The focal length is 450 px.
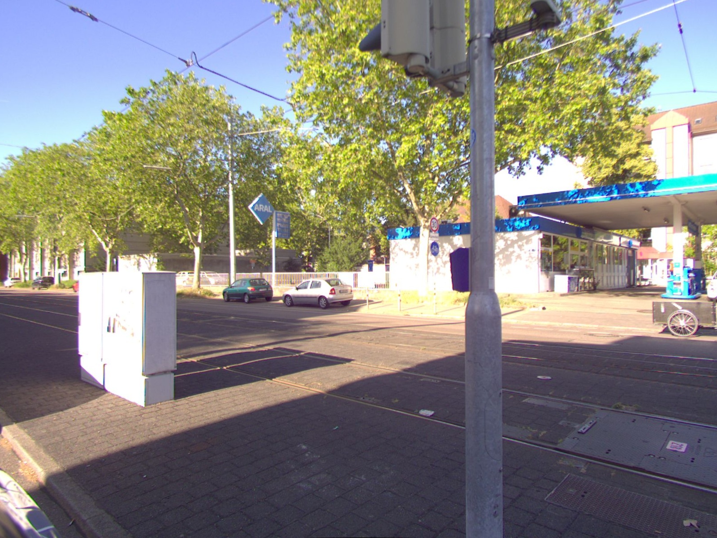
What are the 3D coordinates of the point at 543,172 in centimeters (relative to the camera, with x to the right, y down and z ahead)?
(852, -430, 2045)

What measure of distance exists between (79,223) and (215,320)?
130ft

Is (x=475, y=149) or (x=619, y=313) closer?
(x=475, y=149)

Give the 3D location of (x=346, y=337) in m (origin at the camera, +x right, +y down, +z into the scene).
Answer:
(-0.26, 1.45, 9.70)

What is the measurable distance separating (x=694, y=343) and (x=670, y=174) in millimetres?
49894

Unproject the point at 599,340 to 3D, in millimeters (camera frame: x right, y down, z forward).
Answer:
(5127, 1473, 9462)

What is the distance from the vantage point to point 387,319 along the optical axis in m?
15.5

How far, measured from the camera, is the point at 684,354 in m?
7.25

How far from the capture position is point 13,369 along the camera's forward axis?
6.84m

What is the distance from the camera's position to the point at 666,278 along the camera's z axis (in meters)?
46.5

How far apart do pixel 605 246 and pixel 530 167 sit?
617 inches

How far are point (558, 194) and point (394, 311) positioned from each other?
10143mm

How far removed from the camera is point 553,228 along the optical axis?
24.1m

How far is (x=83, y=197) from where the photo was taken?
1539 inches

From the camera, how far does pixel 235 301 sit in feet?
87.3

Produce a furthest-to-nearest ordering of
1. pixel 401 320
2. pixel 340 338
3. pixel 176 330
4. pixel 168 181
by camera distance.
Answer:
pixel 168 181, pixel 401 320, pixel 340 338, pixel 176 330

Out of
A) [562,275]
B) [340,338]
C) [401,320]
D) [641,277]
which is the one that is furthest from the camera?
[641,277]

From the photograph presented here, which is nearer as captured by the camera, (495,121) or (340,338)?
(495,121)

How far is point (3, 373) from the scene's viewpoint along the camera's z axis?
6.62 m

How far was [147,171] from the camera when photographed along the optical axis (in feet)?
96.8

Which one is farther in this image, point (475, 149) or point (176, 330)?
point (176, 330)

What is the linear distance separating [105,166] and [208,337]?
21794mm

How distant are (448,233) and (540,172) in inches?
265
